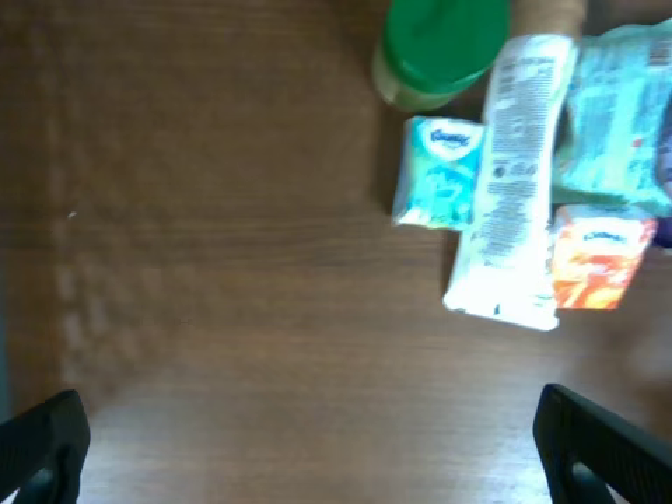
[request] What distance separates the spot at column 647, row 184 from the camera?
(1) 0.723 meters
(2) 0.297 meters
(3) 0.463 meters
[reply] (2)
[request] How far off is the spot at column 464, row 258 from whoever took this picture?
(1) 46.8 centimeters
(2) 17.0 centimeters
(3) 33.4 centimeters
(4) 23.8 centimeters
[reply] (3)
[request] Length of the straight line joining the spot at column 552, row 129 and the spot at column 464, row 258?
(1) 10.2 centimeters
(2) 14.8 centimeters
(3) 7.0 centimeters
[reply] (1)
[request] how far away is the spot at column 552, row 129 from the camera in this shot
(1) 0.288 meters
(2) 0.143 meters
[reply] (1)
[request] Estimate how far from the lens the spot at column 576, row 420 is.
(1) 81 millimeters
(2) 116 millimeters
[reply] (1)
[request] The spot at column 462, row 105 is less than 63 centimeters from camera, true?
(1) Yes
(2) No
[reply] (1)
